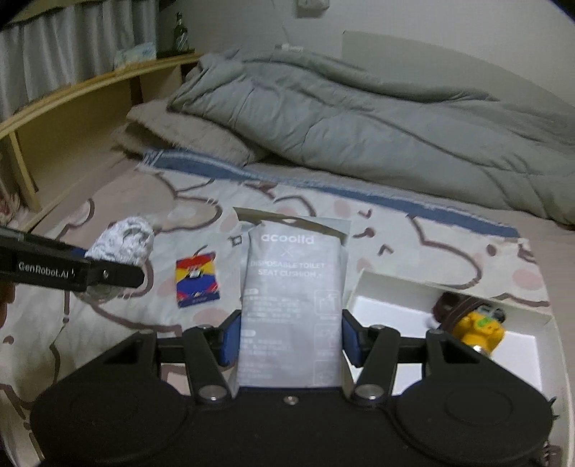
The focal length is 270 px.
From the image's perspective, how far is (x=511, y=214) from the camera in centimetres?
51.7

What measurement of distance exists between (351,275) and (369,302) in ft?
0.182

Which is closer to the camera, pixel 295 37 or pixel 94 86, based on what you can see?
pixel 94 86

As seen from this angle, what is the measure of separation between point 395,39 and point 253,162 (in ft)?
2.600

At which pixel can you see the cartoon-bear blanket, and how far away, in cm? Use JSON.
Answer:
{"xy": [449, 244], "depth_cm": 41.7}

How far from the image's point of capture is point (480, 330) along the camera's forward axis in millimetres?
240

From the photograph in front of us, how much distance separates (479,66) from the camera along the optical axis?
26.87 inches

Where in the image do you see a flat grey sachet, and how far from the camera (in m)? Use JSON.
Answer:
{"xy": [293, 287], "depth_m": 0.126}

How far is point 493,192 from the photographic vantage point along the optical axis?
532mm

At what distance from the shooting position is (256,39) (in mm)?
948

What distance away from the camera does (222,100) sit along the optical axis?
23.65 inches

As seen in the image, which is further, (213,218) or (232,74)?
(232,74)

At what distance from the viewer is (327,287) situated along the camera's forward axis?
0.415 ft

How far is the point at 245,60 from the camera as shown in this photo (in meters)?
0.740

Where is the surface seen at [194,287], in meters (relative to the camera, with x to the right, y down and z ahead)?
(-0.136, 0.053, 0.351)

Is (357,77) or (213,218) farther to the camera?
(357,77)

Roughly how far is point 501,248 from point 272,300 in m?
0.498

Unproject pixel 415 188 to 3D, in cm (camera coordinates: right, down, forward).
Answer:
(29.6, -14.7, 58.9)

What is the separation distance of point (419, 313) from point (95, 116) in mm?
1193

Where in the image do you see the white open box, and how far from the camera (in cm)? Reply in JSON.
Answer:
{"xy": [391, 309], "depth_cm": 33.4}
